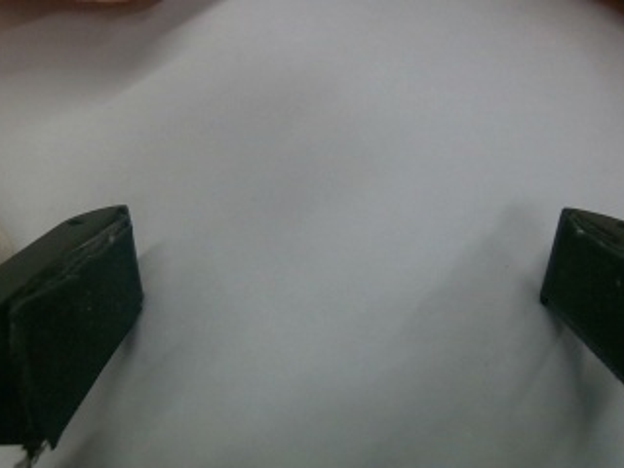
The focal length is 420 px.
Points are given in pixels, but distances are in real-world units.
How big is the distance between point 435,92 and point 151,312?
0.097m

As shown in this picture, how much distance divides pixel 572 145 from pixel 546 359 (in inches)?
2.42

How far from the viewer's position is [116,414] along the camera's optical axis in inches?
3.42

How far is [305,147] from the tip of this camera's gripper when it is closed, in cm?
3.3

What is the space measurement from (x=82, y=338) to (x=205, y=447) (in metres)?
0.035

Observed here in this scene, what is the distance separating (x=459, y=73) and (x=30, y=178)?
0.123m

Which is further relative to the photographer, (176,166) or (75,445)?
(176,166)

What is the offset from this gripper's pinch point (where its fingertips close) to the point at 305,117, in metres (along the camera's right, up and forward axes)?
(-0.012, 0.040, 0.005)

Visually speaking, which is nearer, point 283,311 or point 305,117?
point 283,311

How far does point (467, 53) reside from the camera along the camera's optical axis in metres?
0.130

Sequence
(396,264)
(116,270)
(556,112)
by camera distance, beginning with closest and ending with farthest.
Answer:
(116,270) < (396,264) < (556,112)

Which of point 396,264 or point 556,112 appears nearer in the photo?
point 396,264

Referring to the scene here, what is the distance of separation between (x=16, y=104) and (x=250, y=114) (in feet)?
0.215

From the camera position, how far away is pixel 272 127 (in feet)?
0.383

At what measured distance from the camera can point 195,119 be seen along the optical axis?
4.61 inches

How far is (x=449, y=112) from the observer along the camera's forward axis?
12.1 centimetres

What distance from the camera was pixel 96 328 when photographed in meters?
0.071

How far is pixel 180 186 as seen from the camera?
109mm

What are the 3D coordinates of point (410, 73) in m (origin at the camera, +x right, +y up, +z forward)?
(0.029, 0.048, 0.126)

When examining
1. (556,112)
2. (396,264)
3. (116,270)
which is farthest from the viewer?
(556,112)

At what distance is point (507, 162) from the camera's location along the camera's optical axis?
4.50 inches

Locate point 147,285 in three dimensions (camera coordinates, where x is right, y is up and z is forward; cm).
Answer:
(-3.8, -1.2, 9.8)

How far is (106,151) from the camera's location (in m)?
0.112

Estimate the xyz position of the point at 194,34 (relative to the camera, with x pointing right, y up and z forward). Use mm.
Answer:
(-36, 61, 130)

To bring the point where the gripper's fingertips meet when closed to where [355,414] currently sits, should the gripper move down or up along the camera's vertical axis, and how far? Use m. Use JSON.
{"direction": "down", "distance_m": 0.030}

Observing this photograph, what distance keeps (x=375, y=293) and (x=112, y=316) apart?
0.182 feet

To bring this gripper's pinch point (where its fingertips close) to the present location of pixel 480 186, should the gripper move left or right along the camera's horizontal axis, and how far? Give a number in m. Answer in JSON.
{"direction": "right", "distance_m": 0.034}
